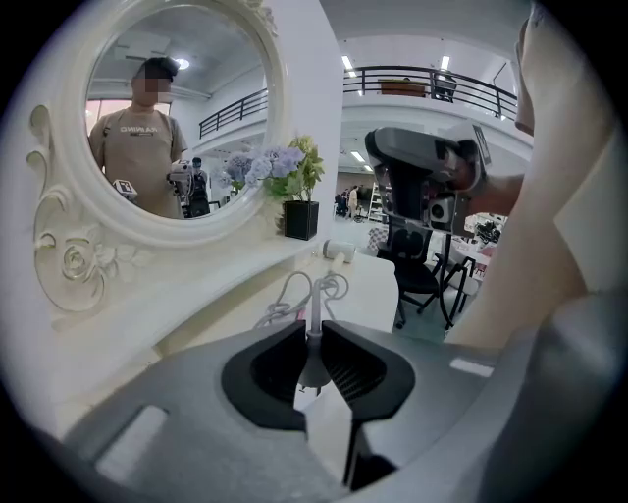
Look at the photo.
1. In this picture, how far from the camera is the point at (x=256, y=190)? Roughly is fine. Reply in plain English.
That's 37 cm.
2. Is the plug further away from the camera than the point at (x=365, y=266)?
No.
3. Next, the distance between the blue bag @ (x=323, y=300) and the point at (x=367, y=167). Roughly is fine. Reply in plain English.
I don't see a blue bag.
